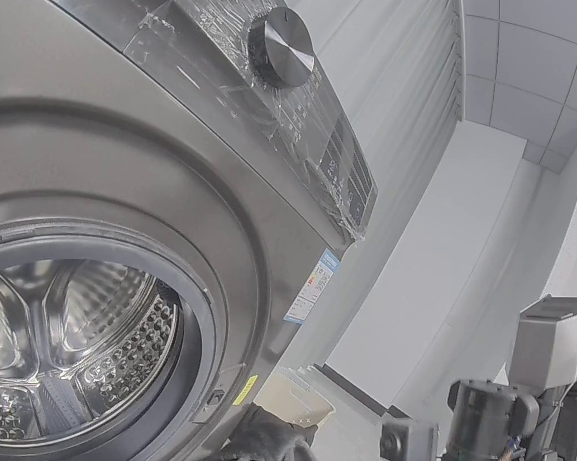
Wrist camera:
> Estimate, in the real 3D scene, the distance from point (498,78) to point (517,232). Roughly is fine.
1.36 m.
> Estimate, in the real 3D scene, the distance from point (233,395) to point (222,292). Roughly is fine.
0.19 m.
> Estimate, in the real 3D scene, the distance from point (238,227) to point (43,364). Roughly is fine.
0.51 m.
